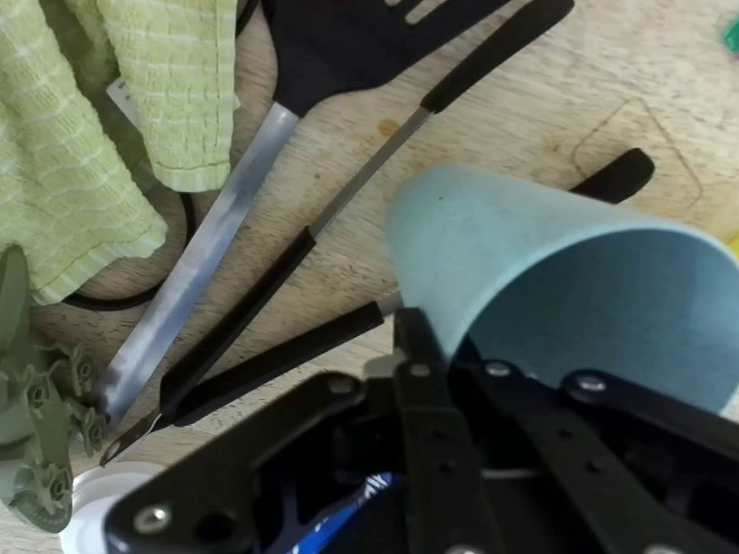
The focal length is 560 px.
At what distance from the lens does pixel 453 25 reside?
0.734 feet

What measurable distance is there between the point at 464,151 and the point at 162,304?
6.19 inches

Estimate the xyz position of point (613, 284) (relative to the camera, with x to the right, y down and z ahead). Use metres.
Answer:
(0.083, 0.003, 0.202)

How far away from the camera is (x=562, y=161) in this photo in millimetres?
283

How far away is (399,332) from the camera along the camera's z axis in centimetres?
15.6

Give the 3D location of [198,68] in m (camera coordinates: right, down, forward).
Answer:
(-0.066, -0.080, 0.212)

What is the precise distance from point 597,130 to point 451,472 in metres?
0.236

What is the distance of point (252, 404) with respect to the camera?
0.316 meters

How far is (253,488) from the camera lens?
0.091 metres

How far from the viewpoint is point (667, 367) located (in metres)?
0.179

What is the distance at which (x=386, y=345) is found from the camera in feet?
1.028

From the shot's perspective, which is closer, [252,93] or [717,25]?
[252,93]

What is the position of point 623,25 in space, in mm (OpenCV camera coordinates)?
(111, -111, 260)

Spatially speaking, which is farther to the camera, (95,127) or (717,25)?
(717,25)

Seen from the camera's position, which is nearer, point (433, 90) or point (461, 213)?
point (461, 213)

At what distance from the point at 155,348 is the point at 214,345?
0.031m

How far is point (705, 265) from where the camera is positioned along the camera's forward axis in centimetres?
16.4

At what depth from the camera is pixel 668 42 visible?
0.267m

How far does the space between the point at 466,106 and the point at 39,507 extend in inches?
11.00

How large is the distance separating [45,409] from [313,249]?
0.475 feet

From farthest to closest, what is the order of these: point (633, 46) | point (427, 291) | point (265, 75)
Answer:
point (633, 46), point (265, 75), point (427, 291)

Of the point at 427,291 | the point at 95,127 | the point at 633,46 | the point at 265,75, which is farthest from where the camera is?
the point at 633,46

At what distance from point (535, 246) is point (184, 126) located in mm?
144
